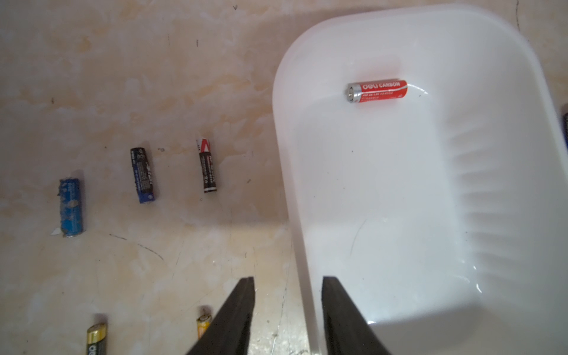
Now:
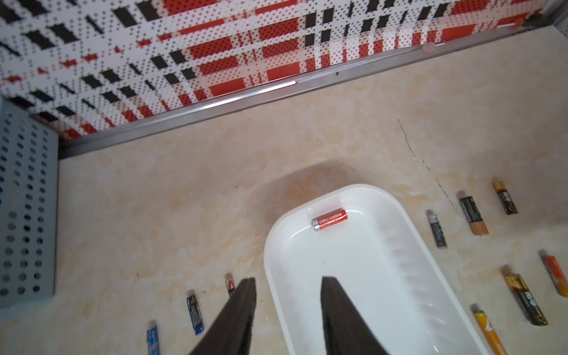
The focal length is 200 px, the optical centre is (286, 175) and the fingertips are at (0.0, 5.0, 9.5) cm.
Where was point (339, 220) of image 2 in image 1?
[392, 93]
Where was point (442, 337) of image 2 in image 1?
[494, 276]
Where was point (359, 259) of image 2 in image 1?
[406, 156]
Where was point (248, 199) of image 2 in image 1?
[253, 32]
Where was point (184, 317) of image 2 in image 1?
[125, 178]
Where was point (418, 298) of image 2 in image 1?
[474, 224]
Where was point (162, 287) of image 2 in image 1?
[94, 129]
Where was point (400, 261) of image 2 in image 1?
[466, 171]
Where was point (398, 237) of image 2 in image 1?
[482, 134]
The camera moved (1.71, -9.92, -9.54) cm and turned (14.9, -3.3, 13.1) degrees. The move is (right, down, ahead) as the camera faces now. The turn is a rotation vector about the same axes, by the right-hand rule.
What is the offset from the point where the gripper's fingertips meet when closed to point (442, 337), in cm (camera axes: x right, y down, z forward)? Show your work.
In image 1: (494, 276)
Lens distortion: small
Without the rotation = (494, 276) rotated by (-14.9, 3.3, -13.1) degrees = (586, 295)
Disparity in x = 586 - 442 = 144 px
Pixels from centre = 586 - 286 = 300 px
Depth = (focal length × move right - pixels from centre × move ahead) / disparity = (200 × 1.71 - 300 × (-9.54)) / 144 = (342 - (-2862)) / 144 = 3204 / 144 = 22.2 cm
Right of the camera ≈ 17.3 cm
Down from the camera ≈ 17.0 cm
From the fingertips = (right, down, depth) - fingertips = (17.3, 17.0, 22.2) - (0.0, 5.0, 9.5) = (17.3, 12.0, 12.7) cm
Between the fingers? no
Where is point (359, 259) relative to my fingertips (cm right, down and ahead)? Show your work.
In image 1: (406, 156)
Lens distortion: small, but non-square pixels can throw off triangulation
Estimated depth ≈ 26.6 cm
Right of the camera ≈ 9.7 cm
Down from the camera ≈ 10.4 cm
From the fingertips = (right, down, depth) - fingertips = (9.7, 10.4, 26.6) - (0.0, 5.0, 9.5) = (9.7, 5.4, 17.1) cm
Between the fingers? no
